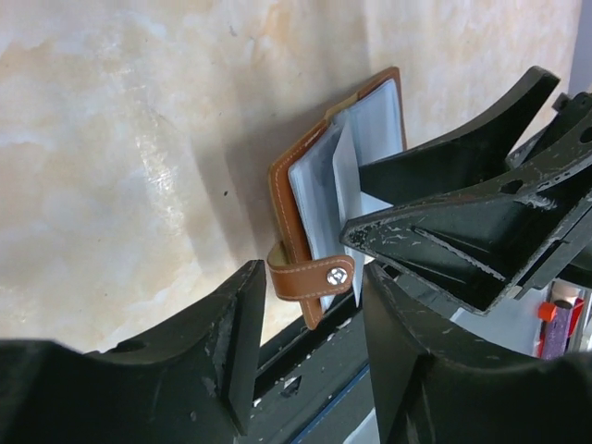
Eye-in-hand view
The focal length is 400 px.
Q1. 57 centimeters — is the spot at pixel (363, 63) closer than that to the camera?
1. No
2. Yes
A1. 2

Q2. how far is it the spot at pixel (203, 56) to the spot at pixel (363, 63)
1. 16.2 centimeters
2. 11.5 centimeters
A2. 2

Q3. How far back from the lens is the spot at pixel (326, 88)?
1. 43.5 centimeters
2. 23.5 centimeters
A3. 2

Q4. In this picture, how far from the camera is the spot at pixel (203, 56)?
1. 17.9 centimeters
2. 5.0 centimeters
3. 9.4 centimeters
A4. 1

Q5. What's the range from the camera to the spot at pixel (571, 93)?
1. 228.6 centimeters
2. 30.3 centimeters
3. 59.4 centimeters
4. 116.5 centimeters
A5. 3

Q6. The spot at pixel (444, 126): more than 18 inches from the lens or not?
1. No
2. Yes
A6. 1

